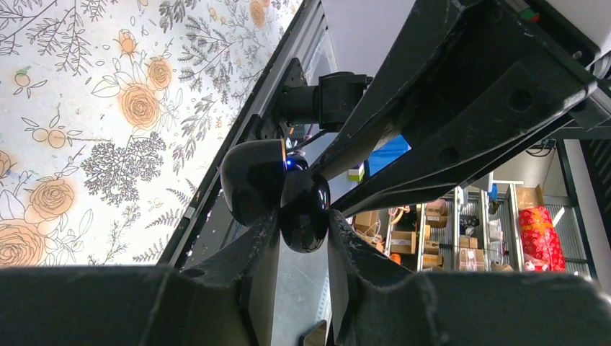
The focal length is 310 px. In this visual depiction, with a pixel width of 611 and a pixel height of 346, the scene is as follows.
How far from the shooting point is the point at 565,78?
9.9cm

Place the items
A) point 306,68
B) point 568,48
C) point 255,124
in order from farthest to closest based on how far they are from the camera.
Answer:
1. point 306,68
2. point 255,124
3. point 568,48

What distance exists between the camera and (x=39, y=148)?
0.696 ft

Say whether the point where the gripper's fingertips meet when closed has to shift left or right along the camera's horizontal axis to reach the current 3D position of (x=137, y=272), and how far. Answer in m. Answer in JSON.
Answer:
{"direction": "left", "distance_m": 0.016}

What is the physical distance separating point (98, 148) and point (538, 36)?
0.946 feet

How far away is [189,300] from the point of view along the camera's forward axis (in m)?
0.042

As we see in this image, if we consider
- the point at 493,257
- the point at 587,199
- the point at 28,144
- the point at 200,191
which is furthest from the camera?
the point at 587,199

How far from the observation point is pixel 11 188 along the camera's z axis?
19.9cm

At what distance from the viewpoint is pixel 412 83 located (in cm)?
13.5

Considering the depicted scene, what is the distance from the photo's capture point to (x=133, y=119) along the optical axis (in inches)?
10.94

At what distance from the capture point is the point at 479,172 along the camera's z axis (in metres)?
0.161

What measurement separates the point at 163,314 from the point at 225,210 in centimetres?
37.8

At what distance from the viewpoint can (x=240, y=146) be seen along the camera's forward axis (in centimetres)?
13.9

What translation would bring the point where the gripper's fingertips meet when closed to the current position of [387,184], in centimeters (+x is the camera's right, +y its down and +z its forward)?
(4.0, -1.5, -0.4)

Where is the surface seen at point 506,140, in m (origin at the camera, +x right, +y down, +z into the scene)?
(0.072, -0.013, 0.112)

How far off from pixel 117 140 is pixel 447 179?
0.260 meters

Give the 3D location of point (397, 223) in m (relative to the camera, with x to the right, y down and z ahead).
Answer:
(1.198, 0.620, 4.103)

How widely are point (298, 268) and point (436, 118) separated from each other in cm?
50.7

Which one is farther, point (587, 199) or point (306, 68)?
point (587, 199)

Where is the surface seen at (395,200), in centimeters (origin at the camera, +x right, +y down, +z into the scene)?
(5.0, 1.4, 17.4)

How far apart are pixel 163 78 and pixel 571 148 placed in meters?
5.341

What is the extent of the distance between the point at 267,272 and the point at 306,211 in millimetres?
36

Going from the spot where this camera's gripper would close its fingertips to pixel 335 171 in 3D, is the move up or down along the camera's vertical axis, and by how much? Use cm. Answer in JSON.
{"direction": "up", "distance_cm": 2.1}

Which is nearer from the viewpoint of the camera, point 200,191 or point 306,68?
point 200,191

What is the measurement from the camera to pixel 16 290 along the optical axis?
0.032 metres

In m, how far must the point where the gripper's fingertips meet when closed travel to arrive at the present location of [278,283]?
0.426

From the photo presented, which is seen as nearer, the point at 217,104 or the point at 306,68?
the point at 217,104
